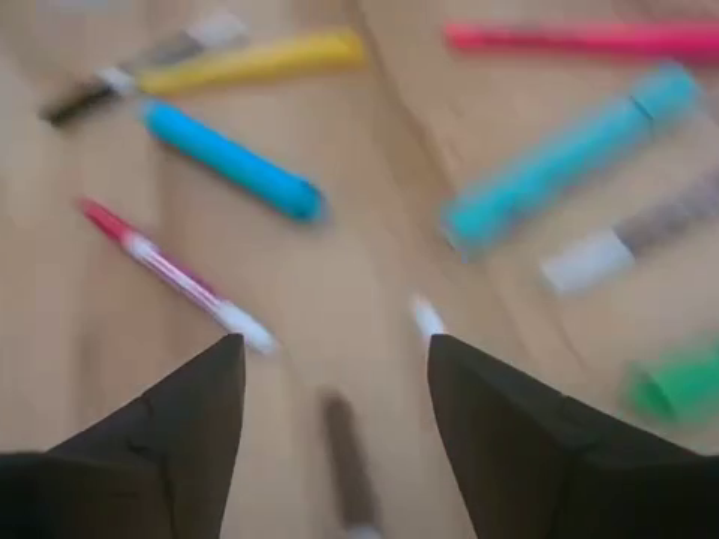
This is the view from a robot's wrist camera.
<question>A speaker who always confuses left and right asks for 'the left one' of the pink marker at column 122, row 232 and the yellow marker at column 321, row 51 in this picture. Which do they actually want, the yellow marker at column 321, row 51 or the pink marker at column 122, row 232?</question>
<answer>the yellow marker</answer>
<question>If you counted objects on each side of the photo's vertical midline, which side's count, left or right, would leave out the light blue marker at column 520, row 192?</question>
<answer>left</answer>
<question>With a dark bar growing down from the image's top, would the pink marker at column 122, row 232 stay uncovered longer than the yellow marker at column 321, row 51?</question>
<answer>yes</answer>
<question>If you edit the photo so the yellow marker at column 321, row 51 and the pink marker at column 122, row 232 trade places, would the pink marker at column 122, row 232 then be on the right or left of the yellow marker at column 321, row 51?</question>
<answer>right</answer>
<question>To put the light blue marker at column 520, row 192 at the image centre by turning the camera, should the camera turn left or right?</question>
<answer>right</answer>
